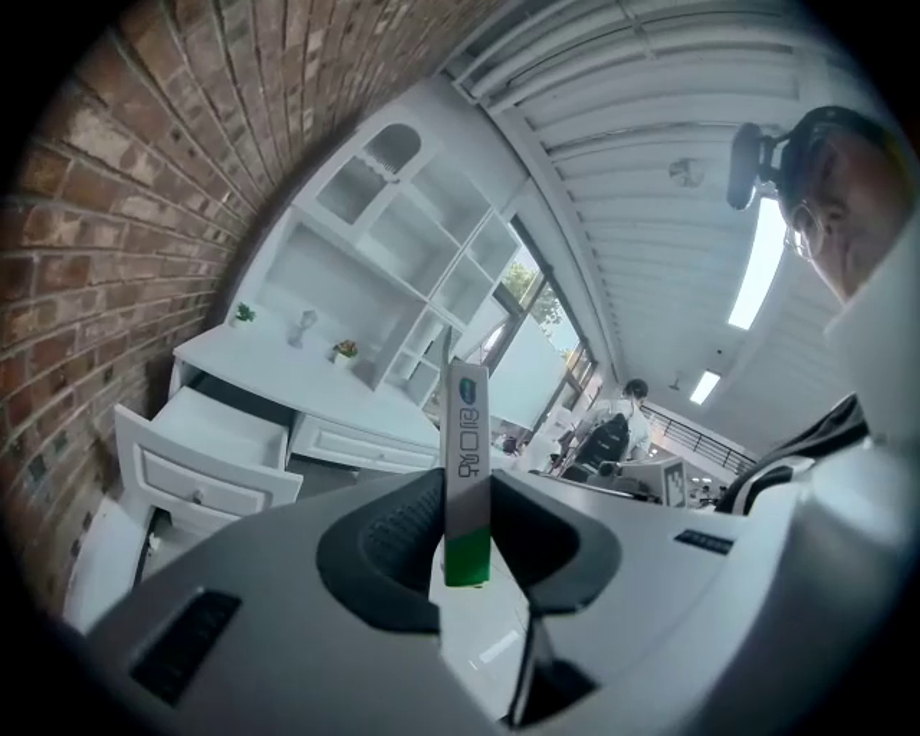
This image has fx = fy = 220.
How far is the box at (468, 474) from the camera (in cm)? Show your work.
True span ~ 2.2 cm
Endpoints: (444, 474), (489, 474)
Apparent span = 489 - 444 = 45 px
Depth = focal length * true span / apparent span = 220 * 2.2 / 45 = 10.8 cm
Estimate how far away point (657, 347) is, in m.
2.627
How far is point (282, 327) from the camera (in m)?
0.853
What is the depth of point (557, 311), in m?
2.689
